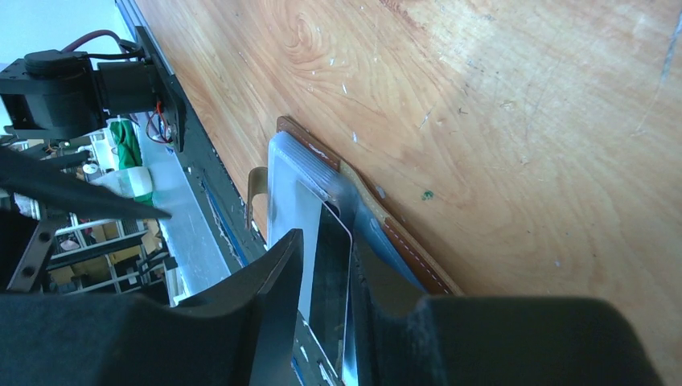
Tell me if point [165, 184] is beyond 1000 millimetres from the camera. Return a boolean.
false

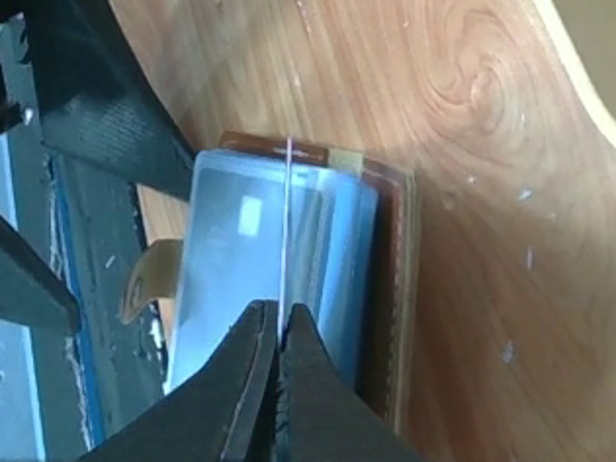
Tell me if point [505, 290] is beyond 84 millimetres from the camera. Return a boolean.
true

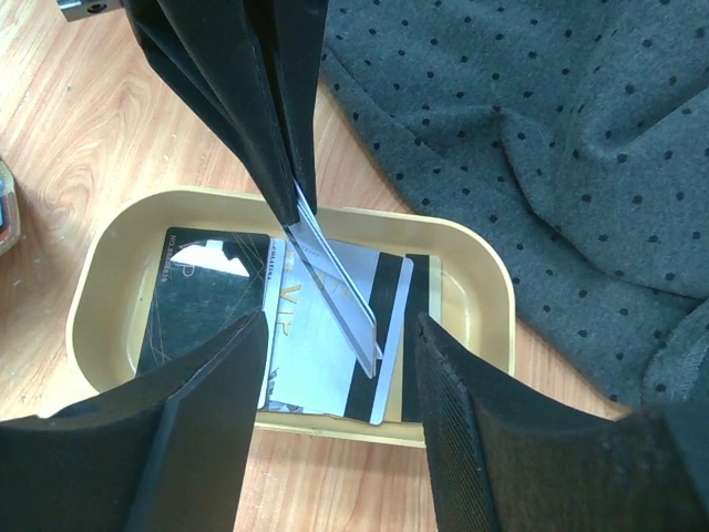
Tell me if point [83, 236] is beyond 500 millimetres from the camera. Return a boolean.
false

